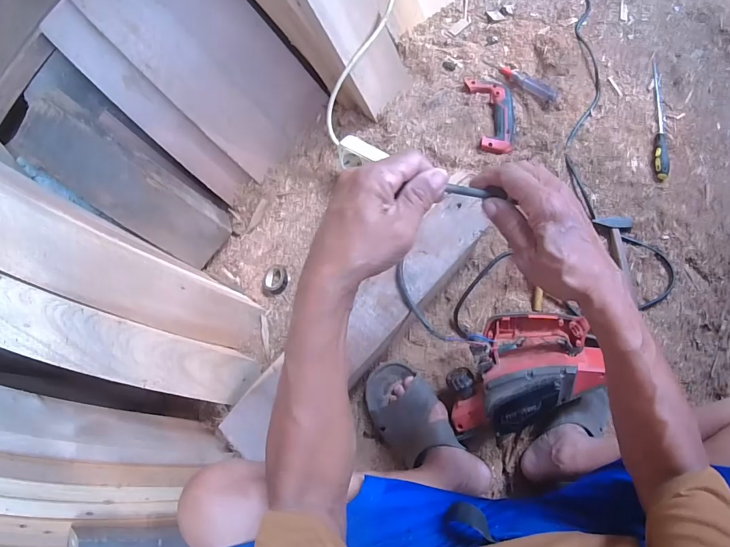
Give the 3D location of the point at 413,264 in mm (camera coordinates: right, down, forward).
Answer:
(73, -14, 629)

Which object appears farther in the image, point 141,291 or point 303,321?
point 141,291

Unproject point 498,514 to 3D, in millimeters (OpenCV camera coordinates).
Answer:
(148, 287, 421)

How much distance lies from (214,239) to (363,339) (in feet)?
1.235

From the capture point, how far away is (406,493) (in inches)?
17.45

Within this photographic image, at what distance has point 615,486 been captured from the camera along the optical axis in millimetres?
416

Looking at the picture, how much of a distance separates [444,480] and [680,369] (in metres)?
0.465

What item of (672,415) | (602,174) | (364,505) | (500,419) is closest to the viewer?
(672,415)

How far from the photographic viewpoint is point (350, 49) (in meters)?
0.633

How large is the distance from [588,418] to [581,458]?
3.11 inches

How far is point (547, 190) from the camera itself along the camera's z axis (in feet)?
1.018

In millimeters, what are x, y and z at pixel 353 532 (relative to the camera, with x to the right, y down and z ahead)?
(-23, 283, 400)

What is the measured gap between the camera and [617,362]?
30.8 centimetres

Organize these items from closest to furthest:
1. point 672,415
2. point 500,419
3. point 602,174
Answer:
point 672,415, point 500,419, point 602,174

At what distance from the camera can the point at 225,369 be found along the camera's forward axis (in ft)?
2.132

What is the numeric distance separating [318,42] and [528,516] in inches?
30.10

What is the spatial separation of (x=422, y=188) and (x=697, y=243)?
2.095 ft

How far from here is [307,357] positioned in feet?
1.068

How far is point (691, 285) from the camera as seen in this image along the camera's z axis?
60.0 cm

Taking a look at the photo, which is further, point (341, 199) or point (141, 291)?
point (141, 291)

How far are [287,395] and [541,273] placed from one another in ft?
0.759

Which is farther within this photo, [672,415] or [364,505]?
[364,505]

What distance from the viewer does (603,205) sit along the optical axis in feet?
2.162
